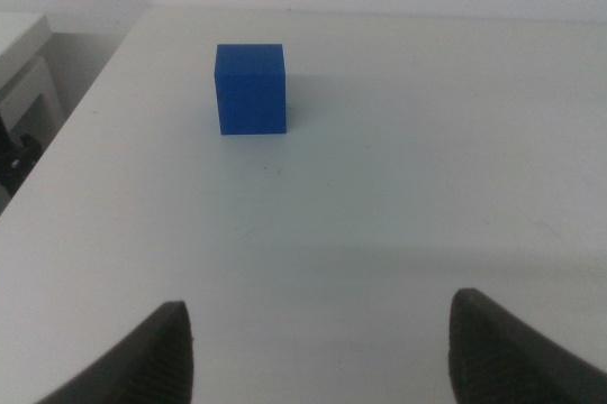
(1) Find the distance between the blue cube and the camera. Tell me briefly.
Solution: Approximately 36.8 centimeters.
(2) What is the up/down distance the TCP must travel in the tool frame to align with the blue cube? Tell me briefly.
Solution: 1.1 centimeters up in the wrist view.
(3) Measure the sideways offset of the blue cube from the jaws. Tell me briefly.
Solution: Approximately 4.5 centimeters to the left.
